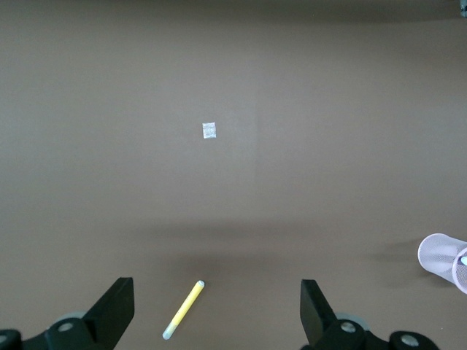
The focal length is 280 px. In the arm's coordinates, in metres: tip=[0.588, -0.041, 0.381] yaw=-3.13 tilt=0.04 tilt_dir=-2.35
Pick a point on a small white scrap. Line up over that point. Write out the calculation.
Small white scrap: pixel (209, 131)
Going straight down, the gripper lands at: (225, 198)
Error right in the picture ~ -0.027 m
Error up in the picture ~ 0.130 m
Picture right, in the arm's axes = (cos(yaw), sin(yaw)) = (cos(-3.13), sin(-3.13)) = (-1.000, -0.012)
Picture up, in the arm's axes = (-sin(yaw), cos(yaw)) = (0.012, -1.000)
Move = error right * picture right + error up * picture up = -0.027 * (-1.000, -0.012) + 0.130 * (0.012, -1.000) = (0.029, -0.130) m
New position = tip + move = (0.588, -0.041) + (0.029, -0.130) = (0.617, -0.171) m
Distance to move = sqrt(0.029**2 + (-0.130)**2) = 0.133 m
Lined up already (within 0.02 m)? 0.133 >= 0.02, so no
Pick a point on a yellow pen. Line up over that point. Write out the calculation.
Yellow pen: pixel (182, 310)
Going straight down, the gripper lands at: (225, 198)
Error right in the picture ~ -0.088 m
Error up in the picture ~ -0.218 m
Picture right, in the arm's axes = (cos(yaw), sin(yaw)) = (cos(-3.13), sin(-3.13)) = (-1.000, -0.012)
Picture up, in the arm's axes = (-sin(yaw), cos(yaw)) = (0.012, -1.000)
Move = error right * picture right + error up * picture up = -0.088 * (-1.000, -0.012) + (-0.218) * (0.012, -1.000) = (0.085, 0.219) m
New position = tip + move = (0.588, -0.041) + (0.085, 0.219) = (0.673, 0.178) m
Distance to move = sqrt(0.085**2 + 0.219**2) = 0.235 m
Lined up already (within 0.02 m)? 0.235 >= 0.02, so no
